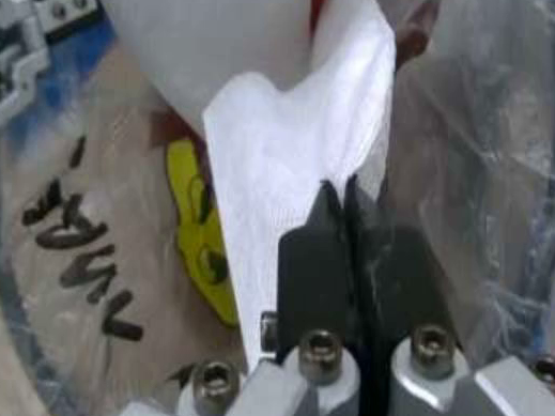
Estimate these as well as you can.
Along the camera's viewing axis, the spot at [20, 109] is 227 mm out.
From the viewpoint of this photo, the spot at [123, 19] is 246 mm away.
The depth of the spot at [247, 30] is 258 mm.
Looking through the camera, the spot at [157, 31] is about 249 mm away.
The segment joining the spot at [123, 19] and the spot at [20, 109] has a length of 55 mm.
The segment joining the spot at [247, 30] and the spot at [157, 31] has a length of 43 mm.
